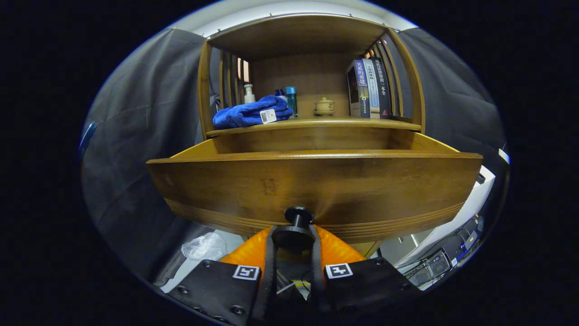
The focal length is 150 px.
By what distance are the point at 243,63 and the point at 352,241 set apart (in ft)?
2.607

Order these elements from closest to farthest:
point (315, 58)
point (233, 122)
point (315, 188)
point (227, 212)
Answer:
point (315, 188) → point (227, 212) → point (233, 122) → point (315, 58)

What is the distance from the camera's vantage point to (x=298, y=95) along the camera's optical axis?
61.7cm

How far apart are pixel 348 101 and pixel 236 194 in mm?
661

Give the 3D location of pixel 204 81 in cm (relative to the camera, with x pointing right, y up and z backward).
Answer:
(-25.7, 29.0, -29.7)

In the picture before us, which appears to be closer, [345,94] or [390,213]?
[390,213]

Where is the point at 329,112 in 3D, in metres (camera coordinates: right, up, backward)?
(0.148, 0.262, -0.547)

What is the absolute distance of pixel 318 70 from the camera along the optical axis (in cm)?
54.1

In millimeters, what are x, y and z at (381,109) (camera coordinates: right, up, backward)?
(297, 231, -399)

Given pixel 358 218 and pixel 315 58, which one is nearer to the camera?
pixel 358 218

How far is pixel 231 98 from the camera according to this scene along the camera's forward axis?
439 millimetres

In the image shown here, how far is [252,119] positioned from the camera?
309mm

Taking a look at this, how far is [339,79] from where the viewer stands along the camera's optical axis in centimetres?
54.3

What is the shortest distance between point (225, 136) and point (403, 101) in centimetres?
54.1

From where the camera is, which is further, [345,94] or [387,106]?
[345,94]

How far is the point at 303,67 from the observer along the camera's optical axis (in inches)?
21.29

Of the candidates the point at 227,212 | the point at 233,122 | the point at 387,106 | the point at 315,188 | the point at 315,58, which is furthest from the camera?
the point at 315,58

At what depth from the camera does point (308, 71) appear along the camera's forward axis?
55.0cm

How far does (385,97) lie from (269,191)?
1.680ft

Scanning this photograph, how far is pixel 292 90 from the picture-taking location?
526 mm

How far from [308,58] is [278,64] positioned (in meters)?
0.151

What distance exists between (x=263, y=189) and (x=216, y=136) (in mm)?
288

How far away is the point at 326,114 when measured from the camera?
55.4 centimetres
